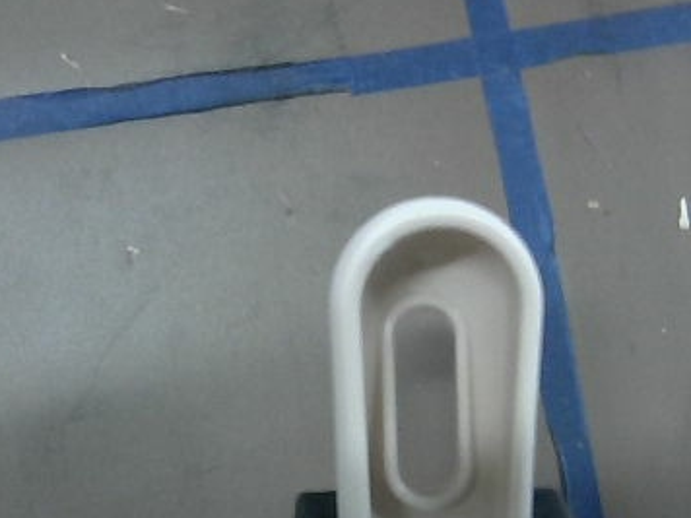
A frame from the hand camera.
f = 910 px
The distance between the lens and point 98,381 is 215 millimetres.
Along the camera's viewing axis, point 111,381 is 215 millimetres out.
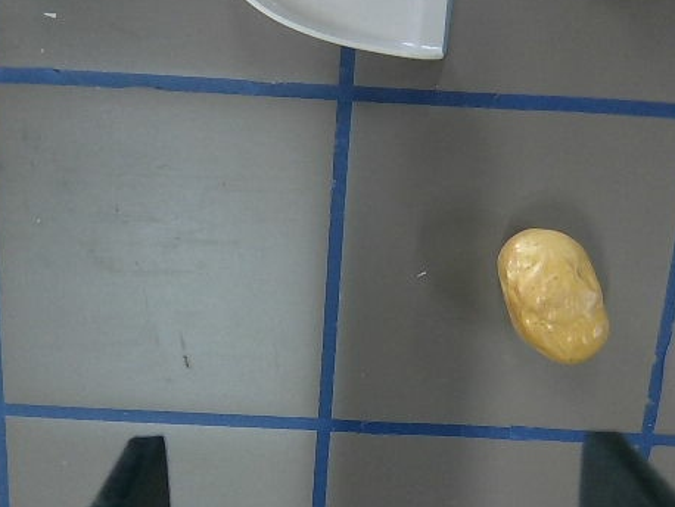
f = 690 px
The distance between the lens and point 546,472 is 514 millimetres.
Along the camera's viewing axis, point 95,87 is 452 millimetres out.
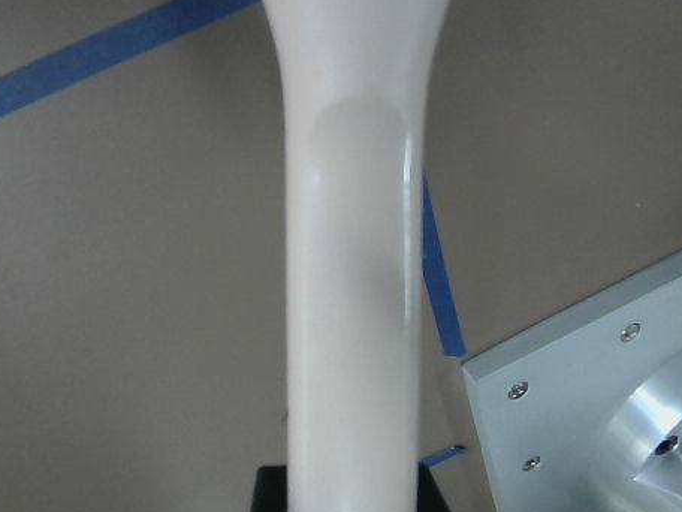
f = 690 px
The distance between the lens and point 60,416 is 251 millimetres.
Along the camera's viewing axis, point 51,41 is 183 millimetres out.
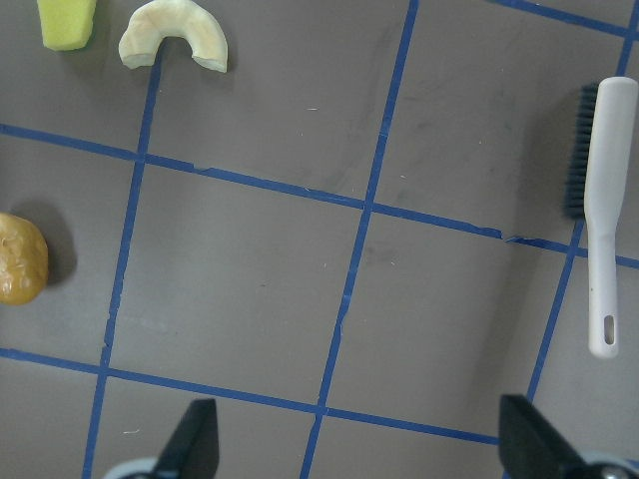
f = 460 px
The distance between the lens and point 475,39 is 483 millimetres.
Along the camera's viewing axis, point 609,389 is 543 millimetres out.
